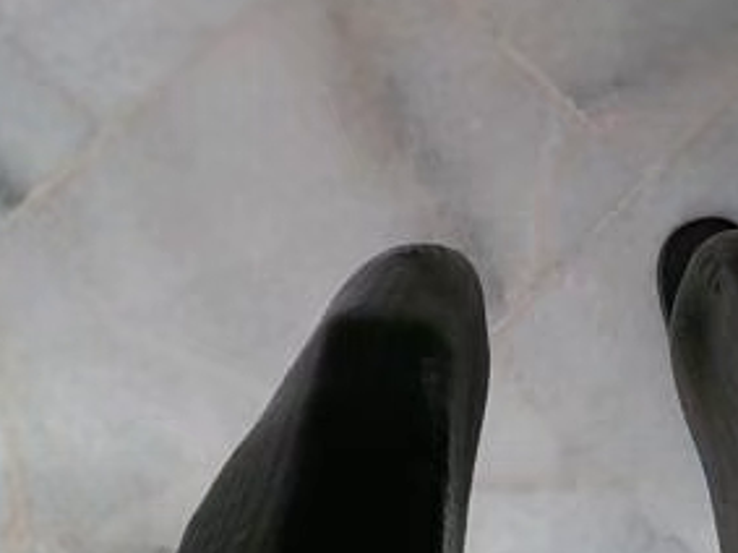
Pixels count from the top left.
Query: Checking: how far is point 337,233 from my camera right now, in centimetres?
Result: 70.0 cm.
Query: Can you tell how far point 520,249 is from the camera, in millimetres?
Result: 669 mm.
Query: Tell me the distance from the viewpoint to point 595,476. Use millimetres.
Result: 665 mm.
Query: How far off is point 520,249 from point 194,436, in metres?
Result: 0.256 m.
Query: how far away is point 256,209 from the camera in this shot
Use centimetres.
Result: 71.4 cm.
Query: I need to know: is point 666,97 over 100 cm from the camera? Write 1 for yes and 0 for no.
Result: 0
